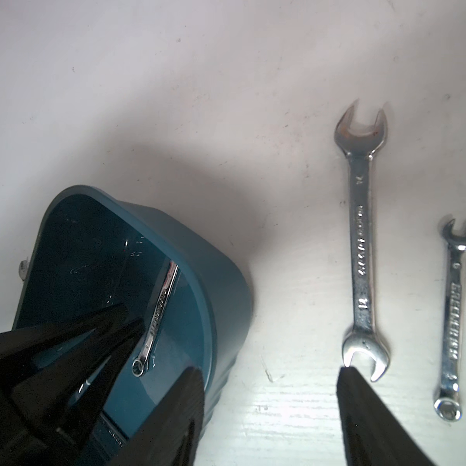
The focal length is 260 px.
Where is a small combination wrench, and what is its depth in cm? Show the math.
Location: (452, 319)
Endpoints: (450, 421), (458, 232)
Size in the image = √((458 - 450)² + (421 - 232)²) = 189 px
Actual size ≈ 9.4 cm
Distance = focal length · actual size / size in the image = 260 · 9.4 / 189 = 12.9 cm
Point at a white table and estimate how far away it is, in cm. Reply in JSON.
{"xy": [176, 100], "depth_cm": 22.0}
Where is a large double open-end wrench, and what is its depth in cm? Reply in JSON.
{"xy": [362, 242], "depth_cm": 15.6}
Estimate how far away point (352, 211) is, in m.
0.159
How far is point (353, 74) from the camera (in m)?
0.161
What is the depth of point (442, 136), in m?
0.142
